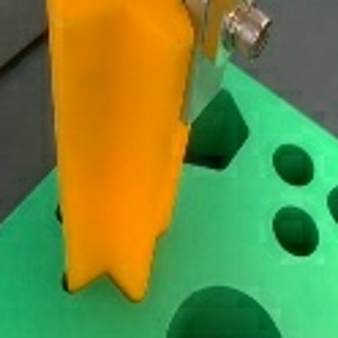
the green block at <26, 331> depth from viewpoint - 18 centimetres
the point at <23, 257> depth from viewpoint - 20 centimetres
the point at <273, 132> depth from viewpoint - 25 centimetres
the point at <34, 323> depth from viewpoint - 19 centimetres
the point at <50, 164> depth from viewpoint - 29 centimetres
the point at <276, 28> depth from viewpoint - 38 centimetres
